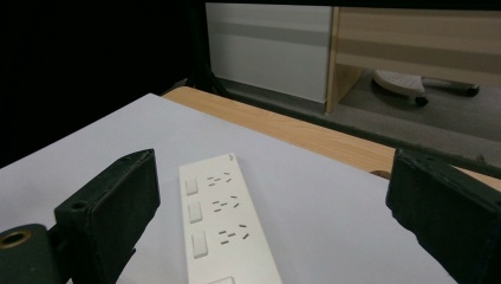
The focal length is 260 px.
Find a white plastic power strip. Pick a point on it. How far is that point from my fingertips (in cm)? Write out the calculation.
Where the fingertips would meet: at (270, 161), depth ≈ 11.2 cm
White plastic power strip: at (228, 252), depth ≈ 26.2 cm
Forward = object depth − fingertip depth = 26.2 − 11.2 = 15.0 cm
Right of the fingertips ≈ -3.0 cm
Down from the fingertips ≈ 10.4 cm
Total distance = √(forward² + right² + down²) = √(15.0² + (-3.0)² + 10.4²) = 18.5 cm
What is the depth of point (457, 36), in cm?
103.3
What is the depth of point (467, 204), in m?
0.07
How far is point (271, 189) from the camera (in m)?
0.35
